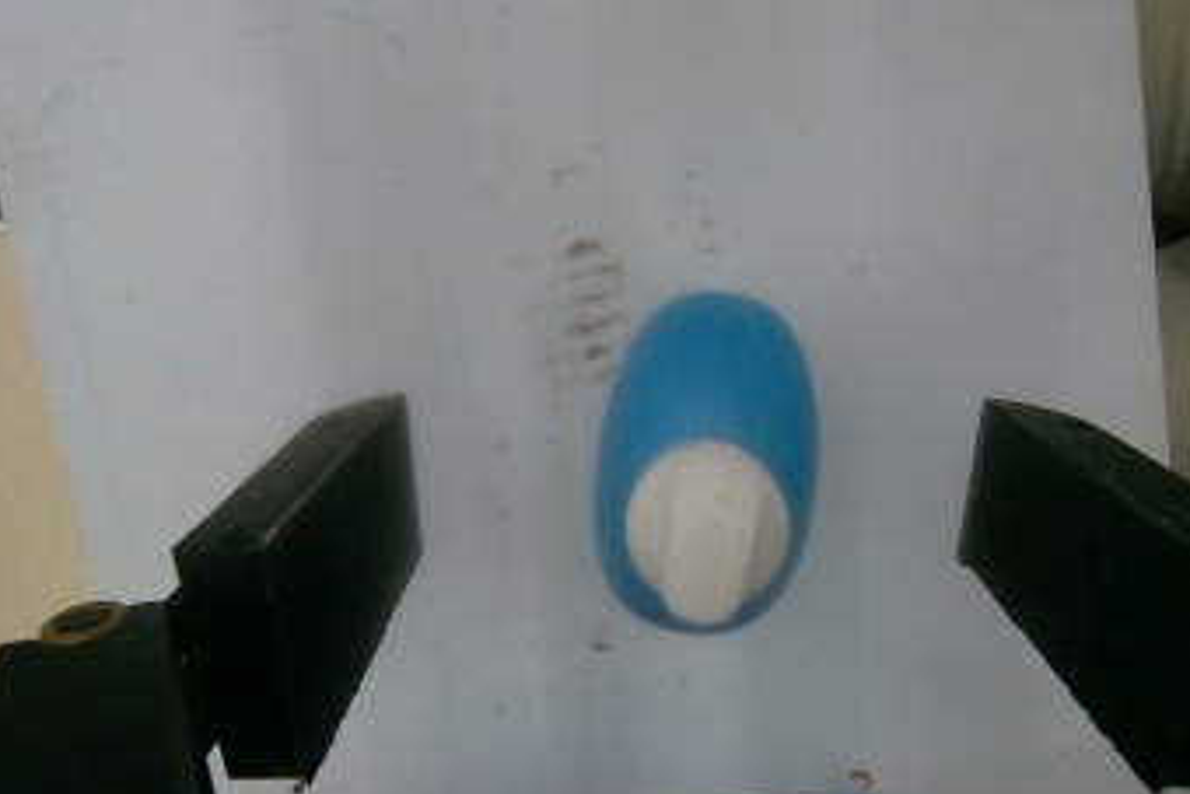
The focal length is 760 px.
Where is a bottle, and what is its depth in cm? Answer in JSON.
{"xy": [705, 452], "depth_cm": 15.3}
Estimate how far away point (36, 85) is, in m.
0.34
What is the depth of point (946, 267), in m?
0.32
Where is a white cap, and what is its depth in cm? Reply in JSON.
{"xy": [708, 529], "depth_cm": 14.3}
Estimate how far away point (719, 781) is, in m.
0.35
